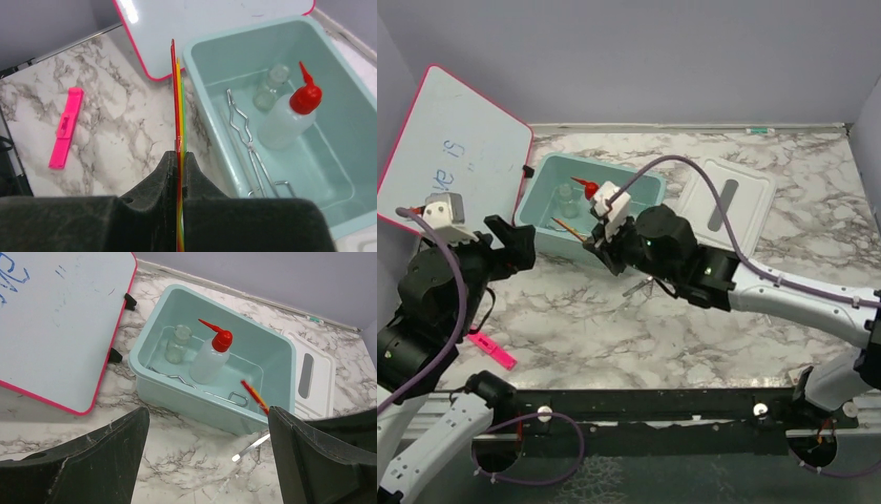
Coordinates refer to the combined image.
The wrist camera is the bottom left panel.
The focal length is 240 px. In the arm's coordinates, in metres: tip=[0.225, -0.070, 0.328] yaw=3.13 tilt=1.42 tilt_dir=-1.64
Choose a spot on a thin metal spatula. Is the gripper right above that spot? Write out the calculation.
Thin metal spatula: pixel (252, 447)
Where the gripper would land: (145, 480)
Gap right in the picture: about 0.215 m
Gap up in the picture: about 0.079 m
Picture right, in the arm's axes = (cos(yaw), sin(yaw)) = (cos(3.13), sin(3.13)) = (-1.000, 0.012)
Picture up, in the arm's axes = (-sin(yaw), cos(yaw)) = (-0.012, -1.000)
Move = gap right * picture right + gap up * picture up = 0.215 * (-1.000, 0.012) + 0.079 * (-0.012, -1.000) = (-0.216, -0.076) m
Goal = tip + move = (0.225, -0.070) + (-0.216, -0.076) = (0.009, -0.146) m
Distance to move = sqrt((-0.216)^2 + (-0.076)^2) = 0.229 m
Lined up (within 0.02 m)? 0.229 >= 0.02, so no
